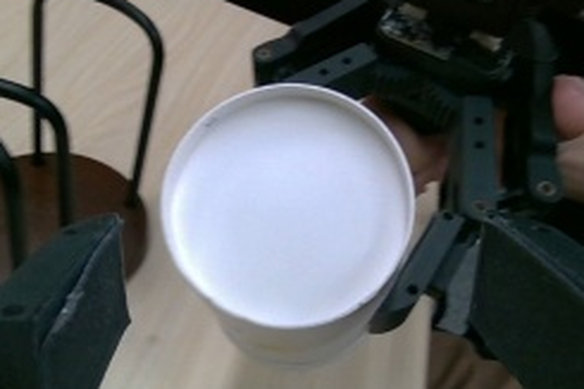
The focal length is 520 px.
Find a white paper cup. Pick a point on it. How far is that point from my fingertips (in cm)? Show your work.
Where the fingertips would meet: pixel (294, 247), depth ≈ 11.4 cm
White paper cup: pixel (289, 194), depth ≈ 11.0 cm
Ahead = object depth - fingertip depth = 11.0 - 11.4 = -0.4 cm
Right of the fingertips ≈ -0.1 cm
Down from the fingertips ≈ -1.1 cm
Total distance = √(ahead² + right² + down²) = √((-0.4)² + (-0.1)² + (-1.1)²) = 1.2 cm
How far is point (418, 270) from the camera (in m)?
0.148
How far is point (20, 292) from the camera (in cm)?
7.3
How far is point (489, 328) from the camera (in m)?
0.093
